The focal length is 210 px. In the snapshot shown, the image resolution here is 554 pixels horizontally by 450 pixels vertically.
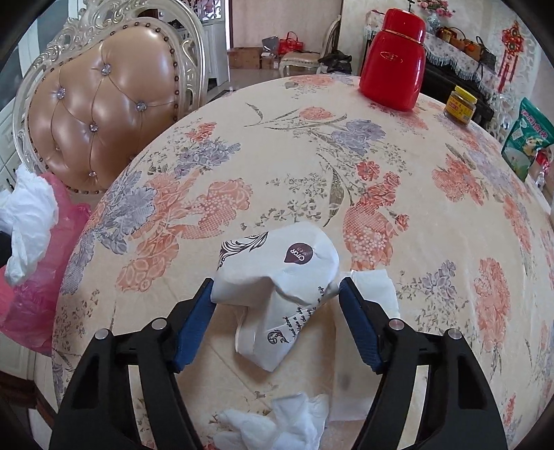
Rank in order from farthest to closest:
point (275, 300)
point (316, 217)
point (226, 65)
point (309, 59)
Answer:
point (226, 65)
point (309, 59)
point (316, 217)
point (275, 300)

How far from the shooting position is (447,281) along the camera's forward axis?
14.6cm

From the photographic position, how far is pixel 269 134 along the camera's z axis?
250 millimetres

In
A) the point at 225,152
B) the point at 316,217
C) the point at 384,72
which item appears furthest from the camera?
the point at 384,72

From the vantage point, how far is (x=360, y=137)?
26.1cm

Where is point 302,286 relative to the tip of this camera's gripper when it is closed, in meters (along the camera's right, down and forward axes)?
(0.010, -0.010, -0.033)

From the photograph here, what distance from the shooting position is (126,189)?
19.3cm

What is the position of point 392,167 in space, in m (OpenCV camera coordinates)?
(0.141, -0.076, 0.228)

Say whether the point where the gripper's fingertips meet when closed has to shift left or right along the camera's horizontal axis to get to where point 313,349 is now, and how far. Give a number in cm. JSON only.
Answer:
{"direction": "right", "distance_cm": 2.1}

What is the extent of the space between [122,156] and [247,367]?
48.8cm

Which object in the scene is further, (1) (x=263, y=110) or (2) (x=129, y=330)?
(1) (x=263, y=110)

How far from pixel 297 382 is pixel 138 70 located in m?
0.509

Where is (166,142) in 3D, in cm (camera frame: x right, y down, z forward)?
(-15.1, -11.6, 24.2)

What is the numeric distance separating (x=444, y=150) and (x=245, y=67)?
147.96 inches

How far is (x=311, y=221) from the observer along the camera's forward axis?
0.177 meters

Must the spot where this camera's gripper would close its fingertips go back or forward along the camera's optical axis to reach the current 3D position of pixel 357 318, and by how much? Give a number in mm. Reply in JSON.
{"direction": "back", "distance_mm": 43}

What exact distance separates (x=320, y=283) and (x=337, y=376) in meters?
0.071

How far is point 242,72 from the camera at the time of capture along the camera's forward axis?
9.070 ft

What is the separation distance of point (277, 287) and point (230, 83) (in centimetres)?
320.0

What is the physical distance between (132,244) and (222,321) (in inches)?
4.20

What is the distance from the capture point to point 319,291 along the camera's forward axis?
0.323ft

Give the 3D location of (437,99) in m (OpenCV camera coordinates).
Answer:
(1.573, -1.279, 1.363)

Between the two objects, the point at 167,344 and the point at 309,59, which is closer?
the point at 167,344

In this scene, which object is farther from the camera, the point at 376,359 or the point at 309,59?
the point at 309,59

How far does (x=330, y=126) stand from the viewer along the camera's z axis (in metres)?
0.270

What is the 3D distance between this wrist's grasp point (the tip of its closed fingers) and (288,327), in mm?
38

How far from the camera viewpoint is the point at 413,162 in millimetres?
241
